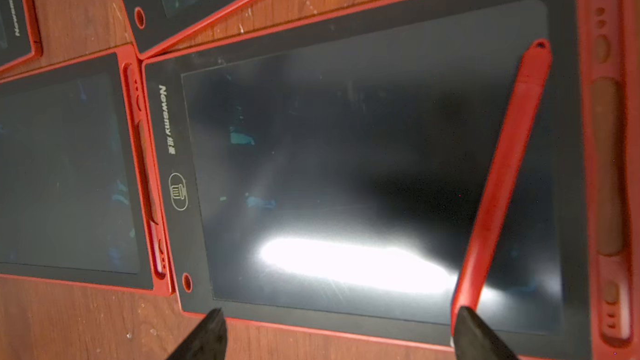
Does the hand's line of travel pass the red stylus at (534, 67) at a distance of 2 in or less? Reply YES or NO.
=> NO
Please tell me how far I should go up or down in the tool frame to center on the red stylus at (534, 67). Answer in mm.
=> 63 mm up
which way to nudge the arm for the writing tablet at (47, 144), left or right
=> left
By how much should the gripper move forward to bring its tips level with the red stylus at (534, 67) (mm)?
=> ~52 mm
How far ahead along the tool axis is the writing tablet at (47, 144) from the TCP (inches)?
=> ~4.9 in
